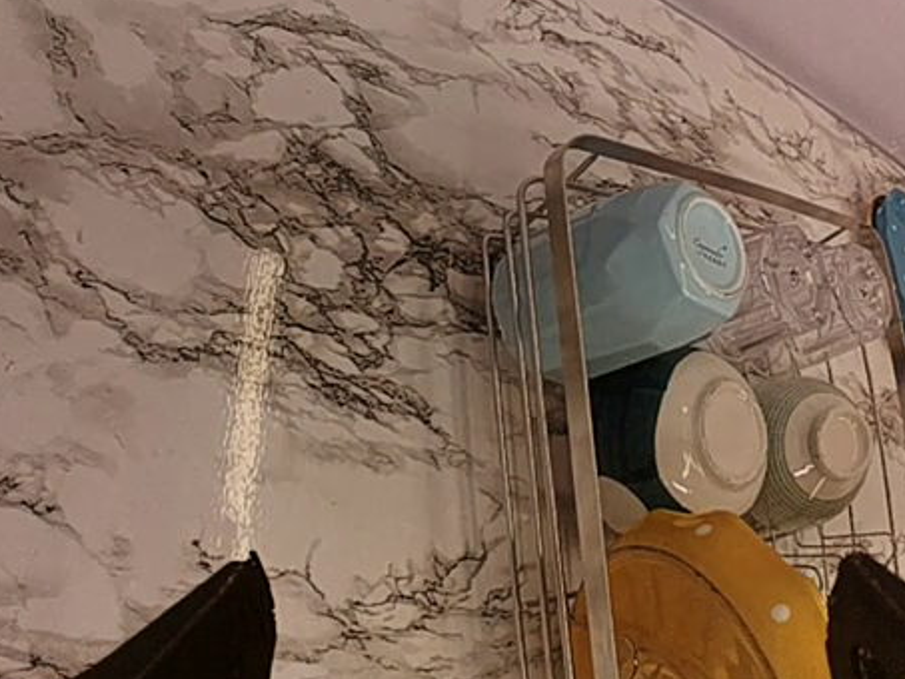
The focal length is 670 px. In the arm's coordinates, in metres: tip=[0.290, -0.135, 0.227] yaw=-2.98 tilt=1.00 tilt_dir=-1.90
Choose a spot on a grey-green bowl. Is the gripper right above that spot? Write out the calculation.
Grey-green bowl: at (814, 452)
Going straight down, the gripper lands at: (252, 540)
Gap right in the image ≈ 0.309 m
Gap up in the image ≈ 0.048 m
Image right, in the arm's axes = (cos(yaw), sin(yaw)) = (cos(-2.98), sin(-2.98)) = (-0.987, -0.161)
Image up, in the arm's axes = (-sin(yaw), cos(yaw)) = (0.161, -0.987)
Move = gap right × image right + gap up × image up = 0.309 × (-0.987, -0.161) + 0.048 × (0.161, -0.987) = (-0.297, -0.097) m
Target = tip + move = (0.290, -0.135) + (-0.297, -0.097) = (-0.007, -0.232) m
Length of the move = √((-0.297)² + (-0.097)²) = 0.312 m
Lined up (within 0.02 m)? 0.312 ≥ 0.02, so no
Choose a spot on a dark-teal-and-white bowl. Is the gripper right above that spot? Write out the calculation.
Dark-teal-and-white bowl: at (700, 432)
Going straight down, the gripper lands at: (252, 540)
Gap right in the image ≈ 0.188 m
Gap up in the image ≈ 0.055 m
Image right, in the arm's axes = (cos(yaw), sin(yaw)) = (cos(-2.98), sin(-2.98)) = (-0.987, -0.161)
Image up, in the arm's axes = (-sin(yaw), cos(yaw)) = (0.161, -0.987)
Move = gap right × image right + gap up × image up = 0.188 × (-0.987, -0.161) + 0.055 × (0.161, -0.987) = (-0.177, -0.085) m
Target = tip + move = (0.290, -0.135) + (-0.177, -0.085) = (0.113, -0.220) m
Length of the move = √((-0.177)² + (-0.085)²) = 0.196 m
Lined up (within 0.02 m)? 0.196 ≥ 0.02, so no
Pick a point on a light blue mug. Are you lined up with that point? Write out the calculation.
Light blue mug: at (640, 272)
Going straight down, the gripper lands at: (252, 540)
Gap right in the image ≈ 0.120 m
Gap up in the image ≈ 0.113 m
Image right, in the arm's axes = (cos(yaw), sin(yaw)) = (cos(-2.98), sin(-2.98)) = (-0.987, -0.161)
Image up, in the arm's axes = (-sin(yaw), cos(yaw)) = (0.161, -0.987)
Move = gap right × image right + gap up × image up = 0.120 × (-0.987, -0.161) + 0.113 × (0.161, -0.987) = (-0.100, -0.131) m
Target = tip + move = (0.290, -0.135) + (-0.100, -0.131) = (0.190, -0.266) m
Length of the move = √((-0.100)² + (-0.131)²) = 0.165 m
Lined up (within 0.02 m)? 0.165 ≥ 0.02, so no
